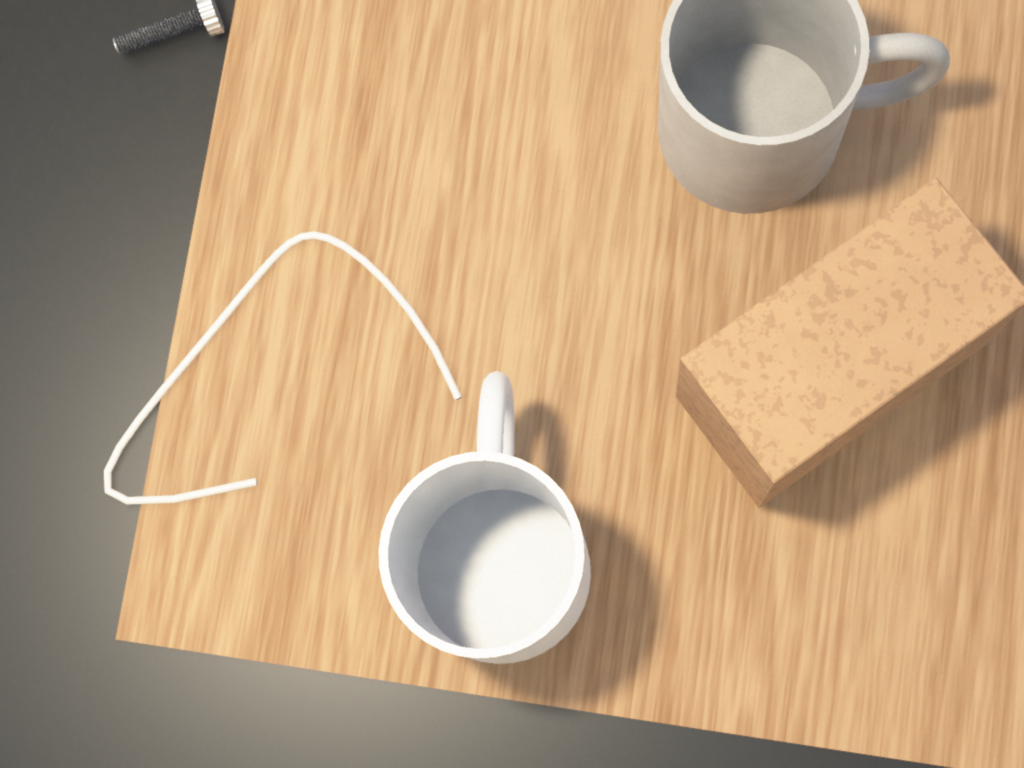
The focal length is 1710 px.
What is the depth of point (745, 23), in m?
0.704
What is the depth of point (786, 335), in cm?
62.3
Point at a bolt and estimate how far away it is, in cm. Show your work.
Pixel: (173, 27)
Endpoints: (121, 35), (219, 15)
Size in the image = √((219 − 121)² + (35 − 15)²) = 100 px
True size ≈ 4.4 cm
Distance from the camera = focal length × true size ÷ size in the image = 1710 × 4.4 ÷ 100 = 75.2 cm
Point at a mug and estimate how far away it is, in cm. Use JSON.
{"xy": [486, 548], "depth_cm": 69.4}
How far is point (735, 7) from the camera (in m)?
0.686
